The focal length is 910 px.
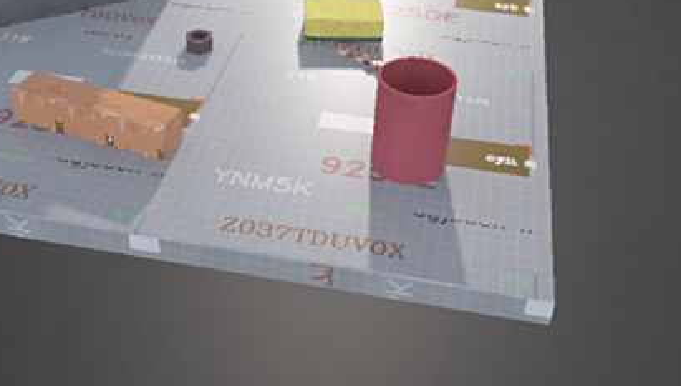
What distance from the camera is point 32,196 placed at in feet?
2.819

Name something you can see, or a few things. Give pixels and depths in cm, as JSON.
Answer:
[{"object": "box", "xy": [98, 115], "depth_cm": 90.8}, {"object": "sponge", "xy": [343, 19], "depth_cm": 110.8}, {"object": "mug", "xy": [413, 120], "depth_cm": 85.8}]

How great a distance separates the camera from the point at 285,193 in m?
0.886

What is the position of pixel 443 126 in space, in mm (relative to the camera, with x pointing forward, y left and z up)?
(876, -99, 64)

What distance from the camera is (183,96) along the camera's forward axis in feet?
3.310

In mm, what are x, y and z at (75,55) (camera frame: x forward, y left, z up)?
(1067, 318, 164)

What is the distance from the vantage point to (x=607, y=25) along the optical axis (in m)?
2.758

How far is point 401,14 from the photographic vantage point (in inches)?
47.04

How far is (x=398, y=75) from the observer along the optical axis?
2.982ft

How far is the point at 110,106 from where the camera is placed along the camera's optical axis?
0.915 meters

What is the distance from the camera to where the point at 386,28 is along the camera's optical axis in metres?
1.160
